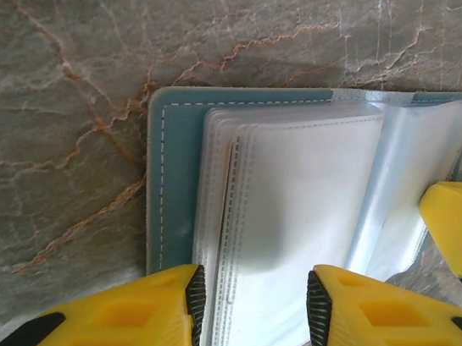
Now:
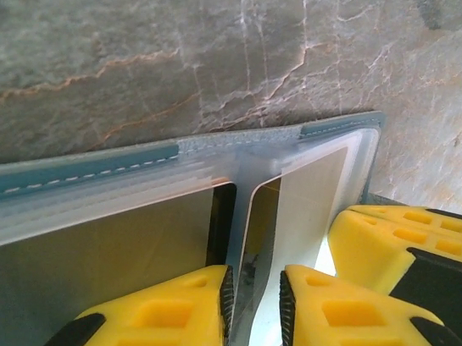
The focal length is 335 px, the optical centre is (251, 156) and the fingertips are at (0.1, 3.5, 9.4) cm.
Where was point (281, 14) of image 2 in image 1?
[405, 2]
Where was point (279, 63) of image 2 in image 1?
[399, 41]
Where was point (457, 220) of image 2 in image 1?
out of view
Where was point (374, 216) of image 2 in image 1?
out of view
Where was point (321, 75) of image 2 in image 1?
[429, 54]
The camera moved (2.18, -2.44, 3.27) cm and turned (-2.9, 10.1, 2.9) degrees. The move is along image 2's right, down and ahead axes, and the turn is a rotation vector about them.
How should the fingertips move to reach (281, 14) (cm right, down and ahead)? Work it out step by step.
In image 1: (405, 2)
Lens distortion: small
Without the rotation = (405, 2) rotated by (2.9, -10.1, -2.9) degrees = (333, -15)
Shift in x = 333 - 281 = 52 px
Pixels from centre = 333 - 251 = 82 px
Depth = (focal length * move right - pixels from centre * move ahead) / shift = (335 * 2.18 - 82 * 3.27) / 52 = (730.3 - 268.14) / 52 = 462.16 / 52 = 8.9 cm
Right of the camera = (x - centre x) * depth / focal length = (281 - 251) * 8.9 / 335 = 0.8 cm
Down from the camera = (y - centre y) * depth / focal length = (14 - 156) * 8.9 / 335 = -3.8 cm
From the fingertips = (right, down, depth) - fingertips = (0.8, -3.8, 8.9) - (0.1, 3.5, 9.4) = (0.7, -7.3, -0.5) cm
Between the fingers? no
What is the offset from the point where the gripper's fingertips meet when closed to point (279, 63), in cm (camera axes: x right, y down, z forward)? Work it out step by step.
In image 1: (399, 41)
Lens distortion: small
Without the rotation = (399, 41) rotated by (2.9, -10.1, -2.9) degrees = (329, 23)
Shift in x = 329 - 279 = 50 px
Pixels from centre = 329 - 251 = 78 px
Depth = (focal length * move right - pixels from centre * move ahead) / shift = (335 * 2.18 - 78 * 3.27) / 50 = (730.3 - 255.06) / 50 = 475.24 / 50 = 9.5 cm
Right of the camera = (x - centre x) * depth / focal length = (279 - 251) * 9.5 / 335 = 0.8 cm
Down from the camera = (y - centre y) * depth / focal length = (63 - 156) * 9.5 / 335 = -2.6 cm
From the fingertips = (right, down, depth) - fingertips = (0.8, -2.6, 9.5) - (0.1, 3.5, 9.4) = (0.7, -6.1, 0.1) cm
Between the fingers? no
